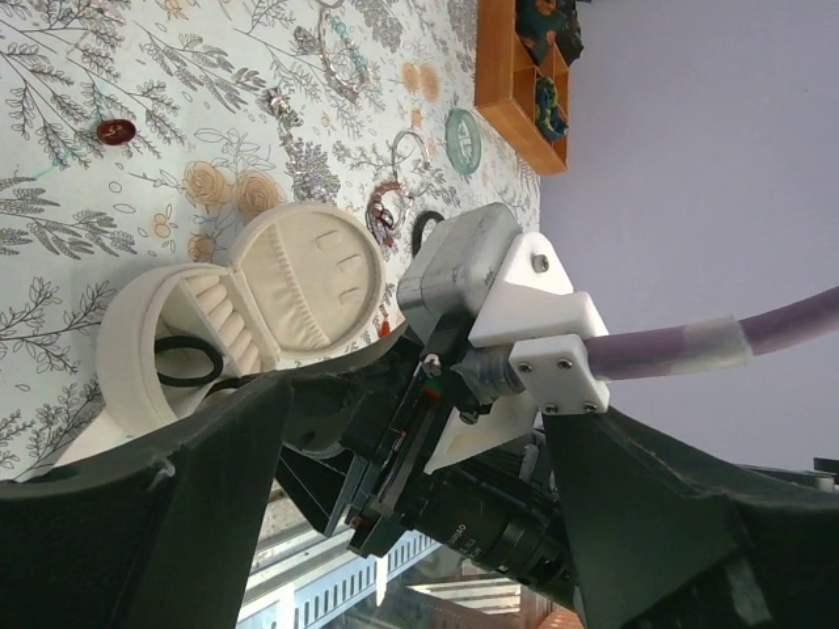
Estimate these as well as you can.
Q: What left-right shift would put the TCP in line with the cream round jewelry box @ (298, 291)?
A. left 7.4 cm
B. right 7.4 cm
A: A.
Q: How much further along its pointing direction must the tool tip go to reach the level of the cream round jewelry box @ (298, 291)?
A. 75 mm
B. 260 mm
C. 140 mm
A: C.
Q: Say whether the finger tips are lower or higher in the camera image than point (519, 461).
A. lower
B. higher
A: B.
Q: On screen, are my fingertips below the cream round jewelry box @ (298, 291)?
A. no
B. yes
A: B.
